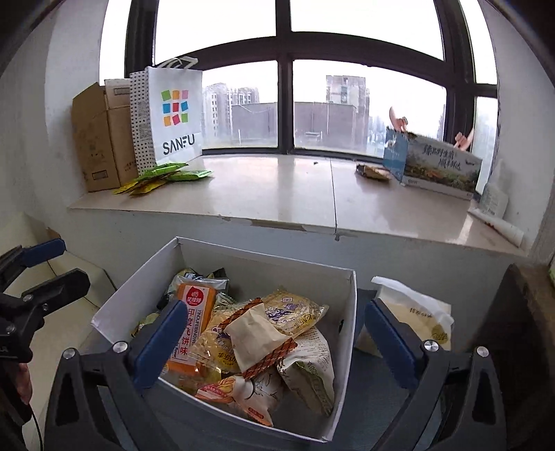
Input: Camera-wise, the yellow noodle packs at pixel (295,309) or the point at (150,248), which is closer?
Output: yellow noodle packs at pixel (295,309)
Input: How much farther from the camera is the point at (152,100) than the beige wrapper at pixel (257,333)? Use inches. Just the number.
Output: 12.1
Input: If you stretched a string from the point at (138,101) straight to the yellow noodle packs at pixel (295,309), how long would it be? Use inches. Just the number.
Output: 29.8
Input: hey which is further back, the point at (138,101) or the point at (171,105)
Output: point at (171,105)
